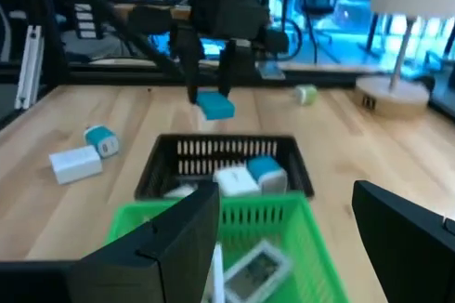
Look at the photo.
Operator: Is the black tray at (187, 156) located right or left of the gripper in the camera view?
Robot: left
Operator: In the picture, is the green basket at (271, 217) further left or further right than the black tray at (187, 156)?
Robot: right
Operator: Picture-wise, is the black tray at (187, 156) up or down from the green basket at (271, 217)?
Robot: up
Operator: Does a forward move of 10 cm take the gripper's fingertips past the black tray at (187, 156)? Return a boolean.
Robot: false
